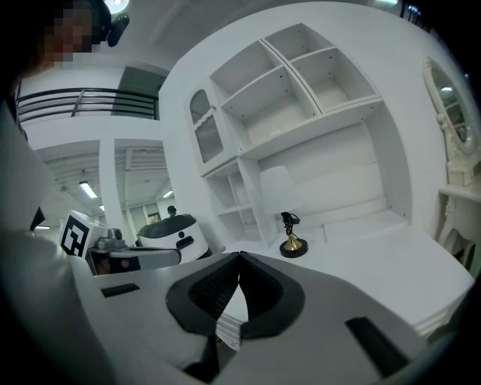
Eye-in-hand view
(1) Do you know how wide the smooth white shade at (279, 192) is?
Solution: 0.129 m
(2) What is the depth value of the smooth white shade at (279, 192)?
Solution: 0.411 m
